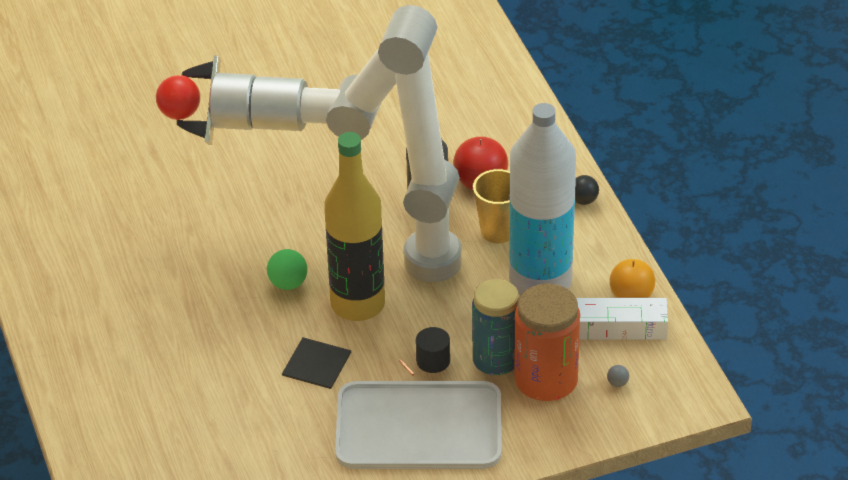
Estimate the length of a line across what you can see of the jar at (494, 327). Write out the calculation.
Actual size ≈ 5.6 cm
Endpoints: (472, 327), (514, 327)
Size in pixels = 514 − 472 = 42 px
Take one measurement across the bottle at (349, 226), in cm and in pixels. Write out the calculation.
Actual size ≈ 7.3 cm
Endpoints: (326, 228), (381, 224)
Size in pixels = √((381 − 326)² + (228 − 224)²) = 55 px
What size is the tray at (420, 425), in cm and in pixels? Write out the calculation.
Actual size ≈ 21.5 cm
Endpoints: (337, 425), (500, 425)
Size in pixels = 500 − 337 = 163 px
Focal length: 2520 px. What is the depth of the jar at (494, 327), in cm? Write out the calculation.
Distance from the camera = focal length × actual size ÷ size in pixels = 2520 × 5.6 ÷ 42 = 336.0 cm
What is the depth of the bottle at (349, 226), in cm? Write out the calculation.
Distance from the camera = focal length × actual size ÷ size in pixels = 2520 × 7.3 ÷ 55 = 334.5 cm
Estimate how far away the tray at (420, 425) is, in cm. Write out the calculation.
Distance from the camera = focal length × actual size ÷ size in pixels = 2520 × 21.5 ÷ 163 = 332.4 cm
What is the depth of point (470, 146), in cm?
360.1
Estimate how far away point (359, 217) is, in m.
3.33
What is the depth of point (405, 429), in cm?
331.0
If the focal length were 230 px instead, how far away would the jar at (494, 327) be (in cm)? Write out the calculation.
Distance from the camera = focal length × actual size ÷ size in pixels = 230 × 5.6 ÷ 42 = 30.7 cm
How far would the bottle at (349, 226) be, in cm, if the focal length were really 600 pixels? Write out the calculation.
Distance from the camera = focal length × actual size ÷ size in pixels = 600 × 7.3 ÷ 55 = 79.6 cm
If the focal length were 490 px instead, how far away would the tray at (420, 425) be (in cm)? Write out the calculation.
Distance from the camera = focal length × actual size ÷ size in pixels = 490 × 21.5 ÷ 163 = 64.6 cm
